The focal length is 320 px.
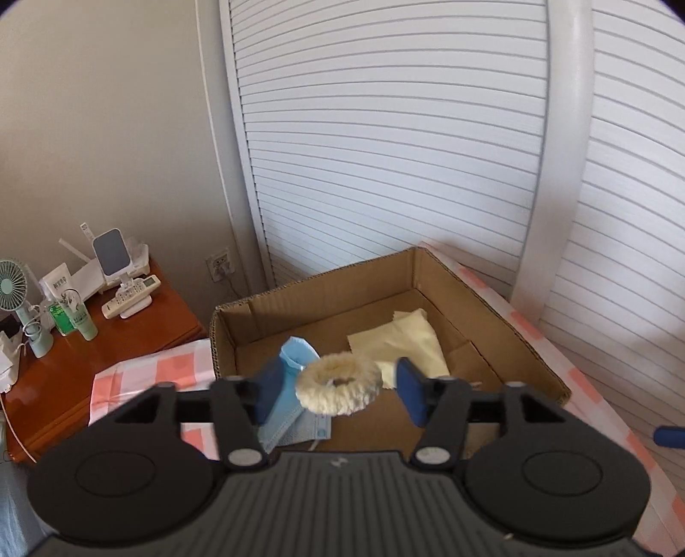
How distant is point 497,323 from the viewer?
10.66 inches

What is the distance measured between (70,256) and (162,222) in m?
0.281

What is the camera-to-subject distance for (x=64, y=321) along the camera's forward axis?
1.517 ft

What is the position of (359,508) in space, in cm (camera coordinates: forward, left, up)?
(4.4, -0.3, -3.7)

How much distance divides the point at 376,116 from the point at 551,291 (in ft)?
1.219

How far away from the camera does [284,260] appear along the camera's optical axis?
93.2 centimetres

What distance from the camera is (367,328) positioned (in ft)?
1.190

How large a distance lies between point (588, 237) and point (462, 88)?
24.4cm

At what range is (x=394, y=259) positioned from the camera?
375 mm

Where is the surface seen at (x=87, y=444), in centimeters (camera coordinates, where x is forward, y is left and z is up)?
(4.9, 5.7, -3.6)

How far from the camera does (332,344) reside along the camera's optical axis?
34.9 centimetres

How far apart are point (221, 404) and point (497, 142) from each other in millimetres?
415

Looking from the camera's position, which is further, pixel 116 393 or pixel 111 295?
pixel 111 295

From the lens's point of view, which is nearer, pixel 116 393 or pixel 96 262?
pixel 116 393

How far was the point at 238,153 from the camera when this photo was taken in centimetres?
82.0

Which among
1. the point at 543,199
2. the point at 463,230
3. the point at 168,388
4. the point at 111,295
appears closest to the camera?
the point at 168,388

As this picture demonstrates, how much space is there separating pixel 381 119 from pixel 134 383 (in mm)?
522

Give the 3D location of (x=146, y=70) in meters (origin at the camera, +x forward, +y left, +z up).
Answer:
(0.543, 0.476, 0.536)

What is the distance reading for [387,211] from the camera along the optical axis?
1.806 ft

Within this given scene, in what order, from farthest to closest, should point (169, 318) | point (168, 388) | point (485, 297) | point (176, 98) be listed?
point (176, 98)
point (169, 318)
point (485, 297)
point (168, 388)

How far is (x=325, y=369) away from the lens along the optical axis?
143 millimetres

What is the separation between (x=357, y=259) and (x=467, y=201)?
306 mm

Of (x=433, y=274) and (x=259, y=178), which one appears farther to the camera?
(x=259, y=178)
